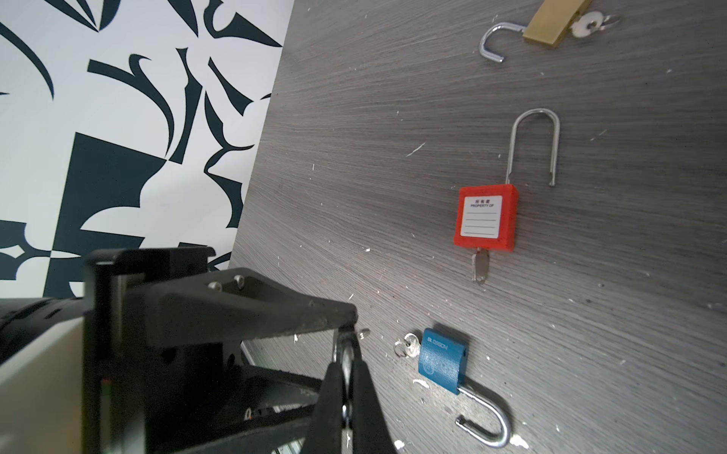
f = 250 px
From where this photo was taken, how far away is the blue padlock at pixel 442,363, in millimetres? Around 206 millimetres
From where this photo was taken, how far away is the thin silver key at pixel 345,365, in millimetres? Around 89 millimetres
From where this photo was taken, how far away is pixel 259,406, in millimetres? Around 136 millimetres
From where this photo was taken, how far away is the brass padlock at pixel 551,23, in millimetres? Around 192 millimetres
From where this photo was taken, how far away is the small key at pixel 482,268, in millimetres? Around 204 millimetres
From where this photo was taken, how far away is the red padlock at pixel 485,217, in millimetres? Around 194 millimetres
